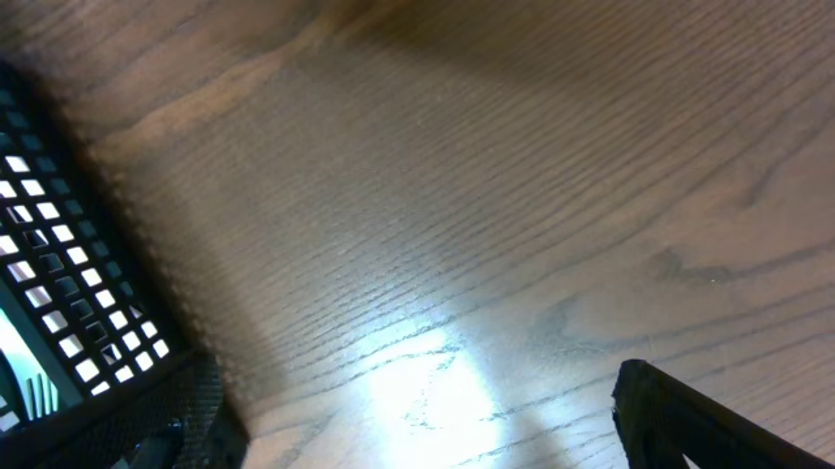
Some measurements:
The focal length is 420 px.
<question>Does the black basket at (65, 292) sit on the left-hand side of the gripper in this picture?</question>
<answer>yes</answer>
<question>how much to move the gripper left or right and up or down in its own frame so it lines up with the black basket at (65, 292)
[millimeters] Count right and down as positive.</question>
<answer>[-154, 29]</answer>
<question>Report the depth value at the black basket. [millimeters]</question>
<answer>184</answer>
